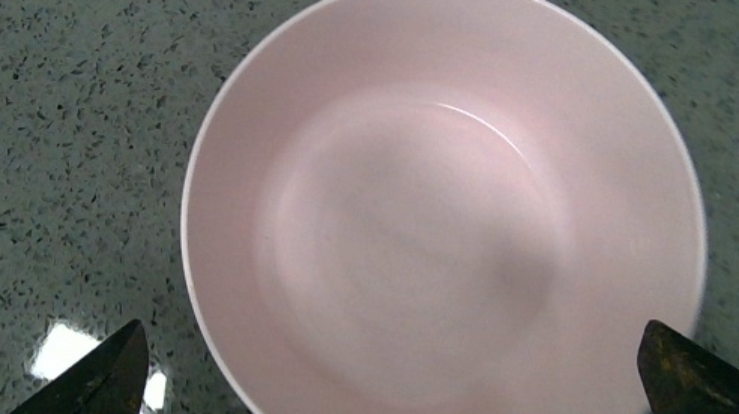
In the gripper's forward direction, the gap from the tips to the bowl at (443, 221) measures 7.5 centimeters.
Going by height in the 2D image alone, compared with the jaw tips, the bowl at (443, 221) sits higher.
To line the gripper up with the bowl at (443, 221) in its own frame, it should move 2.5 centimeters right and 2.4 centimeters down.
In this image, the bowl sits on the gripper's right.
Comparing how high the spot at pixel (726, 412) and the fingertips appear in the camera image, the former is lower.
